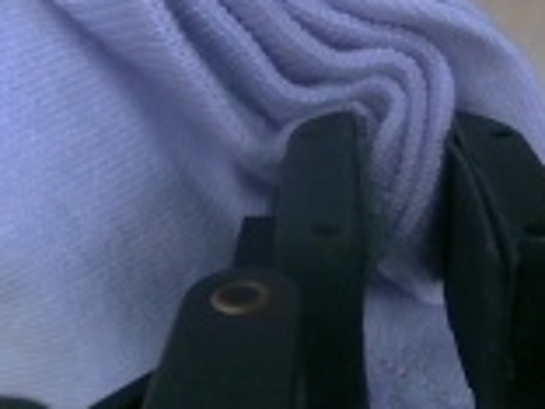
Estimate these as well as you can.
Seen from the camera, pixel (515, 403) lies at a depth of 2.9 in.
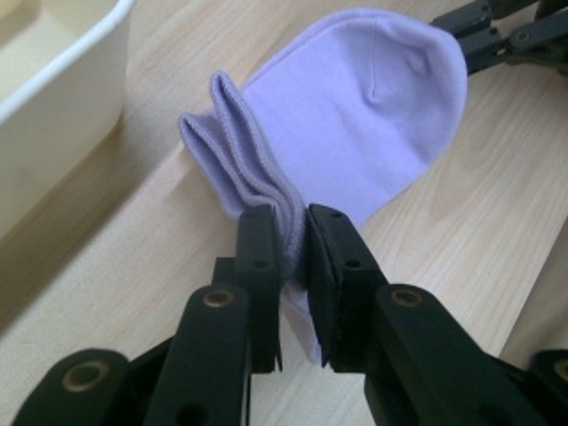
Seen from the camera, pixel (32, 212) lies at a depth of 5.4 in.
